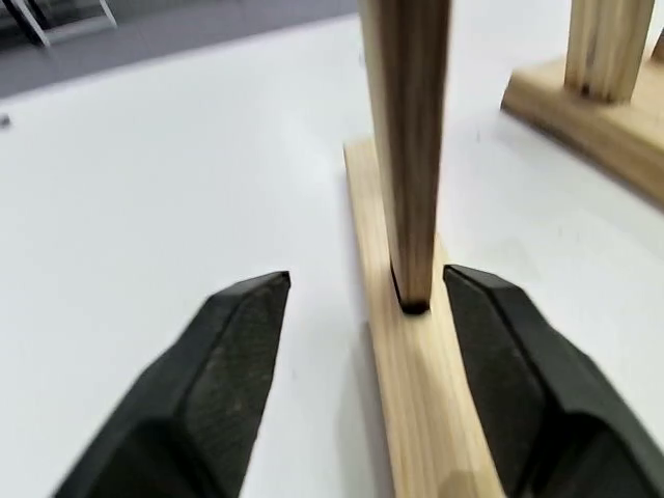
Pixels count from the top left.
Query: the depth at pixel (x=560, y=239)?
Result: Close to 172 mm.
Query: Give the depth of pixel (x=335, y=268) relative to the camera.
Result: Close to 169 mm.
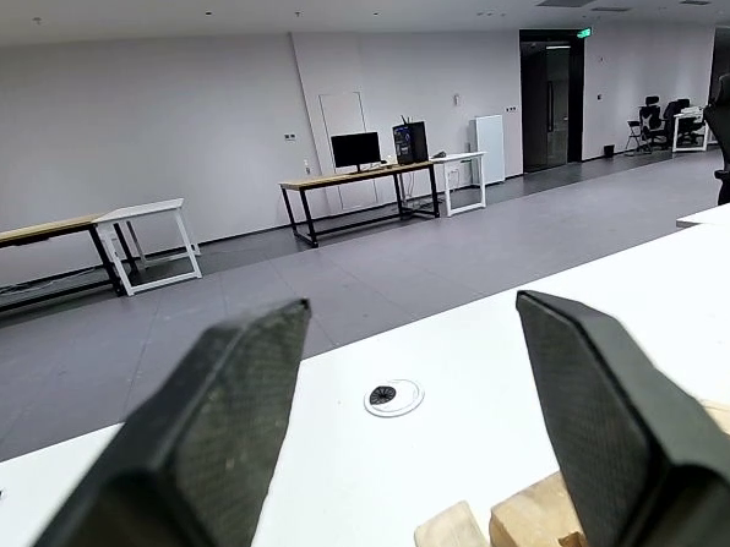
Query: the depth at pixel (x=437, y=475)?
Result: Close to 264 mm.
Query: Give the depth of pixel (x=469, y=471) relative to the camera.
Result: Close to 263 mm.
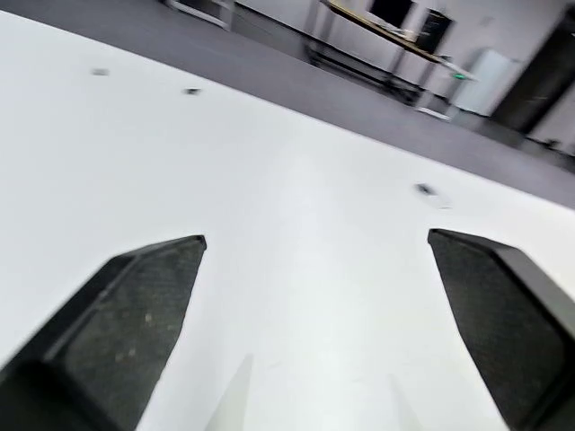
Query: the depth at pixel (x=330, y=410)?
Result: Close to 179 mm.
Query: Give the depth of pixel (x=296, y=402) relative to the camera.
Result: Close to 175 mm.
